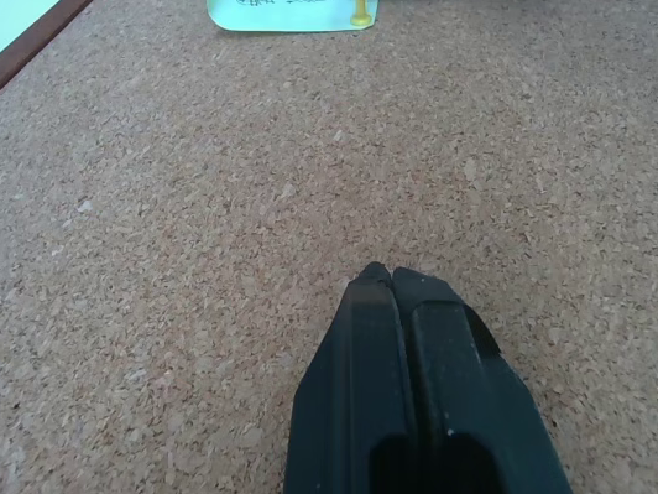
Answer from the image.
The camera is separated from point (56, 446) by 0.098 meters.
The camera is separated from point (645, 265) by 0.098 meters.
The camera is separated from point (642, 230) by 0.104 meters.
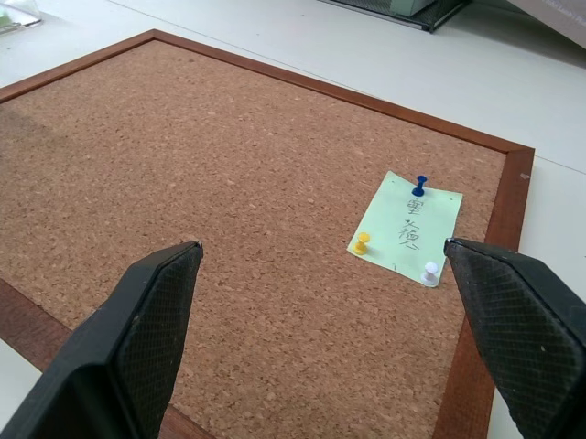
The camera is separated from point (470, 136) by 0.280 meters.
The camera is separated from point (390, 206) by 0.219 meters.
The camera is separated from point (194, 134) by 0.262 meters.
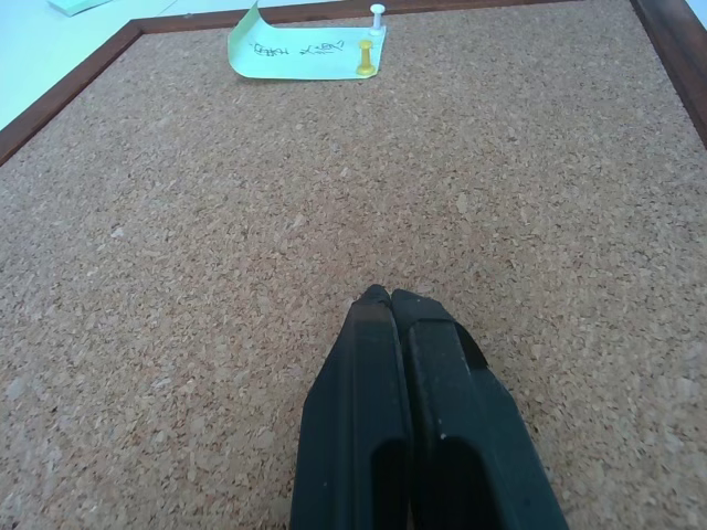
The camera is separated from point (40, 98) by 0.212 meters.
The camera is separated from point (173, 200) by 0.147 meters.
The camera is separated from point (139, 341) by 0.111 meters.
